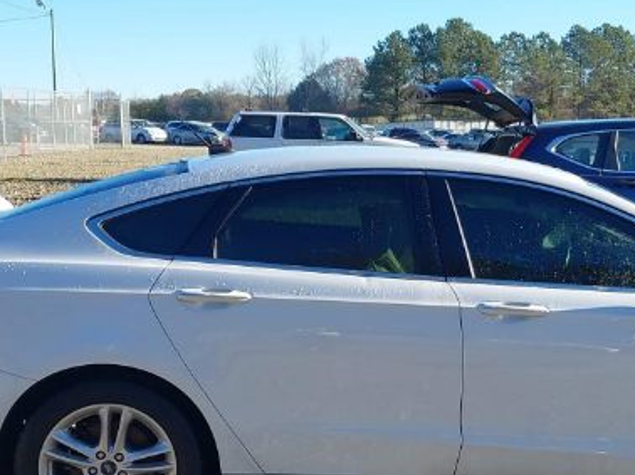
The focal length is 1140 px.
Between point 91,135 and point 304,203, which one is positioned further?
point 91,135

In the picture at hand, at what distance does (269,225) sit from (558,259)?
3.91ft

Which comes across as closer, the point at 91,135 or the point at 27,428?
the point at 27,428

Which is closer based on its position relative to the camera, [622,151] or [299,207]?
[299,207]

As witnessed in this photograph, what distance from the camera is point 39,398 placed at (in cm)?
454

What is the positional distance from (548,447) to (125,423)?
1658 mm

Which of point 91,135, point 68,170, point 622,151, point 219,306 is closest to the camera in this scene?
point 219,306

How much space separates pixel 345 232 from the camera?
4.68 meters

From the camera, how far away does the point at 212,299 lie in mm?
4479

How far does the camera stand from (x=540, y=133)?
1075 cm

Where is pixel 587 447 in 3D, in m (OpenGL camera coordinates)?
(1.07, -0.83, -4.44)

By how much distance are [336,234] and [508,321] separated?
2.59ft

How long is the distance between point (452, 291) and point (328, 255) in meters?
0.53

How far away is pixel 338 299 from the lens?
447 cm

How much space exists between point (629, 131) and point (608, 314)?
21.5ft

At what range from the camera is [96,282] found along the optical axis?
4.53 m

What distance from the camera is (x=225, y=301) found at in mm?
4478

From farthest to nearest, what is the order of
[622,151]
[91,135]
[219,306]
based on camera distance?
[91,135] > [622,151] > [219,306]

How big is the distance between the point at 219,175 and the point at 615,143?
663 cm

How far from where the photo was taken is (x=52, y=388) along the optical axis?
178 inches

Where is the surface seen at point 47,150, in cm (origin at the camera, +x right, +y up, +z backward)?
(-1058, 342, -4667)

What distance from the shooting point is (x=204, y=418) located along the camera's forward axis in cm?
450

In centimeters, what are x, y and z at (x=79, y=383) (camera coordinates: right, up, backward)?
(-91, -57, -450)
